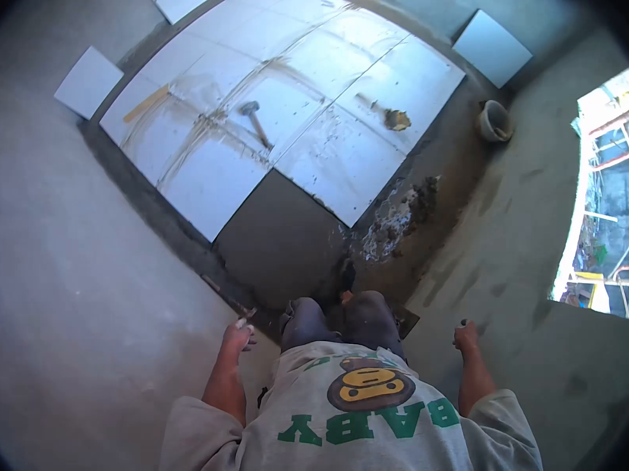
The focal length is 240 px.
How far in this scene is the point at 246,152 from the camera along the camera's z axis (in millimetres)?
1183

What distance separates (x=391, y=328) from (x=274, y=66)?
1514 mm

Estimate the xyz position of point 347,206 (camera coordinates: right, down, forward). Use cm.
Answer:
(16.4, -14.5, 118.9)

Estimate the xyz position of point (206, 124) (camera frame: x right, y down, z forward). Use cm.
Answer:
(-61.3, -64.3, 118.4)

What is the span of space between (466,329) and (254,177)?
1107 millimetres

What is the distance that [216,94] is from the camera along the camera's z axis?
1.197 metres

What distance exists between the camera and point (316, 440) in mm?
169

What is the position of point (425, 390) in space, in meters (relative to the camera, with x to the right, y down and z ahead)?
(0.132, 0.180, 0.218)

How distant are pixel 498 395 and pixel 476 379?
10.8 cm

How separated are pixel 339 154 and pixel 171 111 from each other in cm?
109.5

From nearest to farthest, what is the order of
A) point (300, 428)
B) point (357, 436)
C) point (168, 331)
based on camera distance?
point (357, 436) → point (300, 428) → point (168, 331)

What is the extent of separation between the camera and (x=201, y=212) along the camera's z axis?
46.18 inches

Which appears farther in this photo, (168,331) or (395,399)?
(168,331)

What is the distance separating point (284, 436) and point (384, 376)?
14.6 cm

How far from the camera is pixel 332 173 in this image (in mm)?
1201

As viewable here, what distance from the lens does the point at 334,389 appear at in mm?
254

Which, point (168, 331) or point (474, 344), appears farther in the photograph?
point (168, 331)

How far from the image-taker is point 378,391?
22.9 cm

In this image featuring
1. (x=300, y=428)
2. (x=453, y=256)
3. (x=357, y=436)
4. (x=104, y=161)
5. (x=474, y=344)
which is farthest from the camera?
(x=104, y=161)

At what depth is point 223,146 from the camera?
117.3 cm

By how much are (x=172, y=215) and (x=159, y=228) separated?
0.354 feet

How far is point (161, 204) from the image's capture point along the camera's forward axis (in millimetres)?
1196

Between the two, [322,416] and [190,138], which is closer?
[322,416]
